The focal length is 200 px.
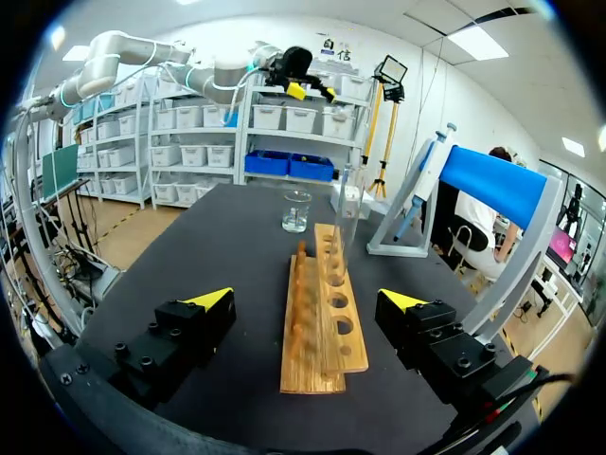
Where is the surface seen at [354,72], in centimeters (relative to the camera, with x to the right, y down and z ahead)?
(56.8, -178.0, 185.0)

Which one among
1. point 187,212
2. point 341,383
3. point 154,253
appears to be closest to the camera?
point 341,383

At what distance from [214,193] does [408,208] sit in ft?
8.61

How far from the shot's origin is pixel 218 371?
0.16 m

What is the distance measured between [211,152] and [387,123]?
2.04 m

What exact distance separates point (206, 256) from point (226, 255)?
3.9cm

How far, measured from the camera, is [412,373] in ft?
0.56

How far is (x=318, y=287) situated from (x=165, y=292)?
23.7 cm

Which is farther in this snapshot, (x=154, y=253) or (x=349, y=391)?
(x=154, y=253)

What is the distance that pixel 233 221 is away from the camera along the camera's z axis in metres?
0.47

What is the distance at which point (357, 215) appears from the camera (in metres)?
0.17

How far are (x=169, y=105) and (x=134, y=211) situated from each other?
1.43m

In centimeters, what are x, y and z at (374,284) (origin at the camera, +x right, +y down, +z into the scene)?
(12.1, 11.3, 33.2)

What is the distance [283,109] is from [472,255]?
191.0cm

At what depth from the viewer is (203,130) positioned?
165.9 cm

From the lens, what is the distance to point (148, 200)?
2.14m

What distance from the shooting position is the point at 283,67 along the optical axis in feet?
1.19

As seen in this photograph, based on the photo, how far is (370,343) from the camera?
22.0 cm

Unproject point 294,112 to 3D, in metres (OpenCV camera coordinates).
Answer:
(-0.109, -0.994, 1.625)

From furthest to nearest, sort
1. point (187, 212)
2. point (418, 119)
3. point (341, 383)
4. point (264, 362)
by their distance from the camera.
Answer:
point (418, 119) → point (187, 212) → point (264, 362) → point (341, 383)

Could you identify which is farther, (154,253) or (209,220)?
(209,220)

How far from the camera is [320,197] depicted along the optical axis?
0.72 m

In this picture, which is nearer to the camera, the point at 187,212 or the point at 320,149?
the point at 187,212
